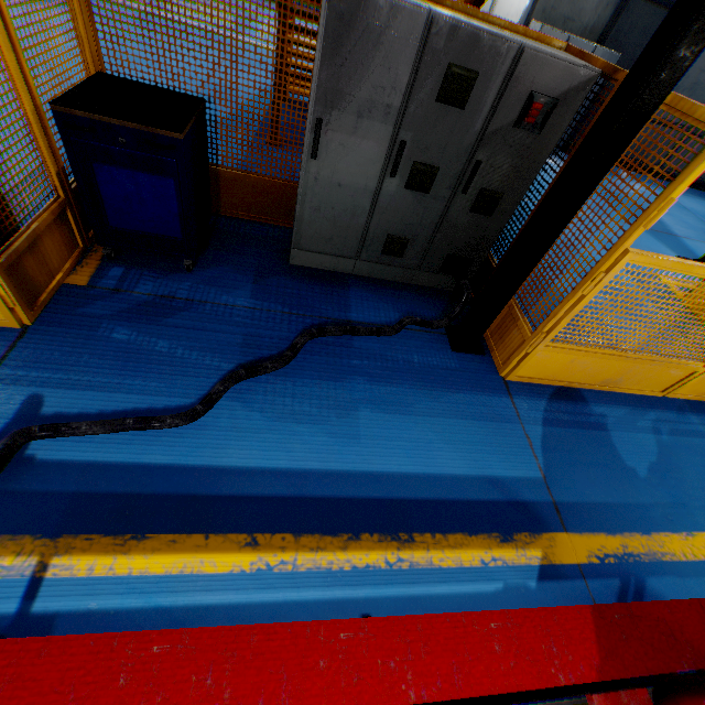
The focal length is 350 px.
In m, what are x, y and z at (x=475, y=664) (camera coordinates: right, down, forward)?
(0.50, 1.28, 1.45)

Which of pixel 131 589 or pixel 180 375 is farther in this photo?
pixel 180 375

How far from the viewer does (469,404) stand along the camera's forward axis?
3150mm

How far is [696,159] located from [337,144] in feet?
7.69

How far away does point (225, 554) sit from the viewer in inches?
78.5

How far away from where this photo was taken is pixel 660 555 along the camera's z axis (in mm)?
2656

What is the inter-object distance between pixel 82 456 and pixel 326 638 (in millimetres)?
1778

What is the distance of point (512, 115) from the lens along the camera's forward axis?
2812 mm

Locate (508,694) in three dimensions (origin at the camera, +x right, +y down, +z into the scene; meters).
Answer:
(0.84, 1.85, 1.90)

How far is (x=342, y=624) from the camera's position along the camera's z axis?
56.2 inches

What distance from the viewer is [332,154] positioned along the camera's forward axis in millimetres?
2959

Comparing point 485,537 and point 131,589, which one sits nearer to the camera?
point 131,589

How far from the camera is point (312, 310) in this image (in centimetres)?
343

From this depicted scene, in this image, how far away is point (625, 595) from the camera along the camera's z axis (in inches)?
94.5

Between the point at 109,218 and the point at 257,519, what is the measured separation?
2.67 m

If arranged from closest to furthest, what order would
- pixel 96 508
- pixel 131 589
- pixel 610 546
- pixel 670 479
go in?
pixel 131 589, pixel 96 508, pixel 610 546, pixel 670 479

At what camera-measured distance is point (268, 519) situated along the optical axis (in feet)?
7.10

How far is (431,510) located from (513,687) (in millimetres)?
1056

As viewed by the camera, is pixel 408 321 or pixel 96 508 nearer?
pixel 96 508

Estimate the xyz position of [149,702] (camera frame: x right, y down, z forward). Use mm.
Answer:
(-674, 1160, 1169)

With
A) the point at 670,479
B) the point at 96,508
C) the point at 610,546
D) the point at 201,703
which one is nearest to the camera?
the point at 201,703

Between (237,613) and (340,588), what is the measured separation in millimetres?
566

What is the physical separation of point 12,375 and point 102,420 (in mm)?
737
